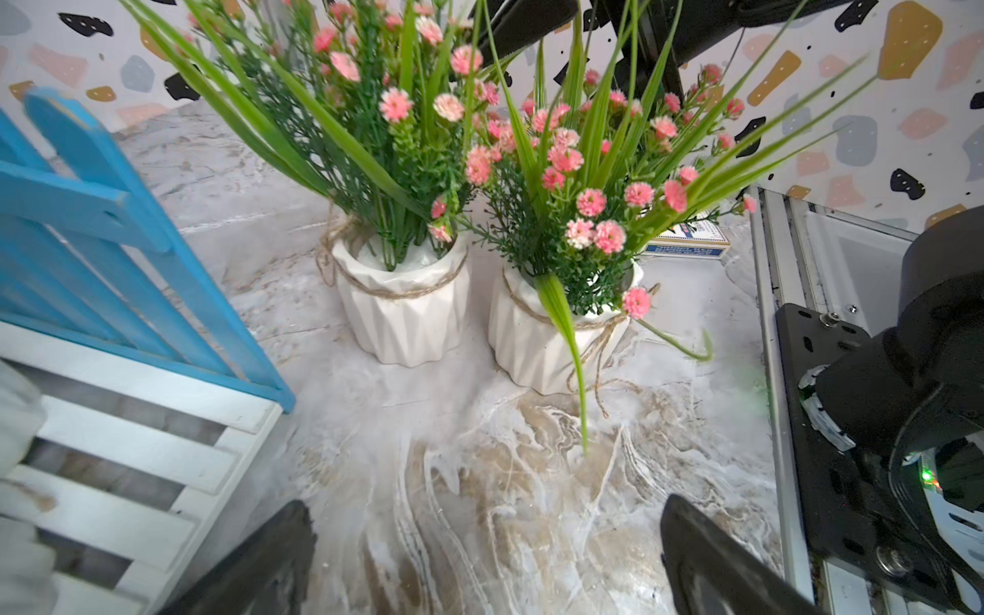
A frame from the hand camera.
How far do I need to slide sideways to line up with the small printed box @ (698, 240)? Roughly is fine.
right 212 millimeters
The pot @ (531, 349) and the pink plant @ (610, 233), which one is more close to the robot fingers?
the pink plant
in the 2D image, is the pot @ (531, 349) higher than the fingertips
yes
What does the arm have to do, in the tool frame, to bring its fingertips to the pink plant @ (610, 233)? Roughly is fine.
right 43 millimeters; up 58 millimeters; forward 58 millimeters
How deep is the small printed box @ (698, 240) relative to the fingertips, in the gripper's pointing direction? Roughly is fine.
277 millimeters
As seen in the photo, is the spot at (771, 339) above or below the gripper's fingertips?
above
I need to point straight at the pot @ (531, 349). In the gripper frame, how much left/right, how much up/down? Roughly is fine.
right 27 millimeters; down 24 millimeters
